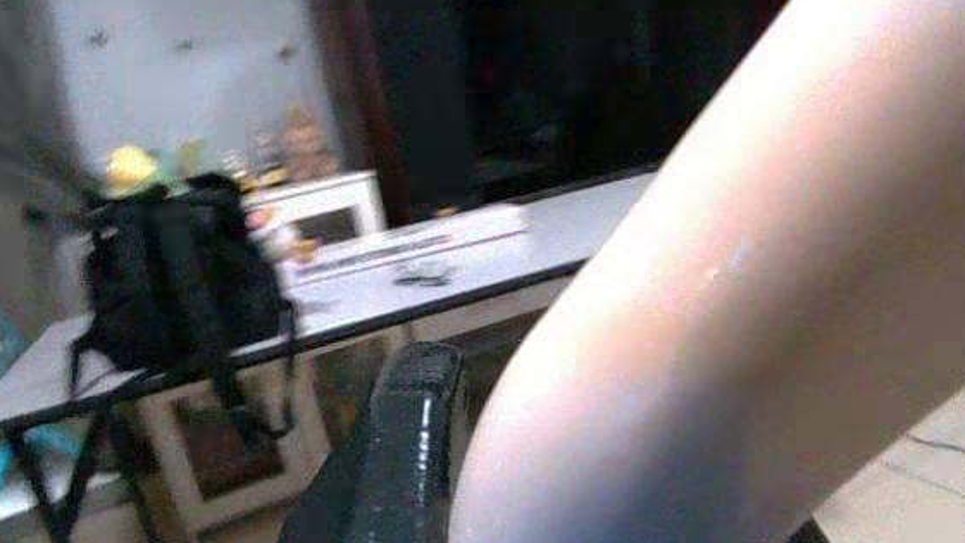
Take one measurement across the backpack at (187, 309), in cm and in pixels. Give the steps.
Actual size: about 28.9 cm
Edge pixels: (91, 301), (295, 318)
Apparent size = sqrt((295 - 91)^2 + (318 - 301)^2) = 205 px
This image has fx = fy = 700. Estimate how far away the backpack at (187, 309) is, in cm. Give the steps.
Distance = focal length * actual size / apparent size = 700 * 28.9 / 205 = 98.7 cm
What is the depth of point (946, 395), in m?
0.062
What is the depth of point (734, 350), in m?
0.055
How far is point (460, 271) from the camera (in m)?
1.218
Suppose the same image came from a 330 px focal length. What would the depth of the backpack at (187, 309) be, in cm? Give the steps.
Distance = focal length * actual size / apparent size = 330 * 28.9 / 205 = 46.5 cm
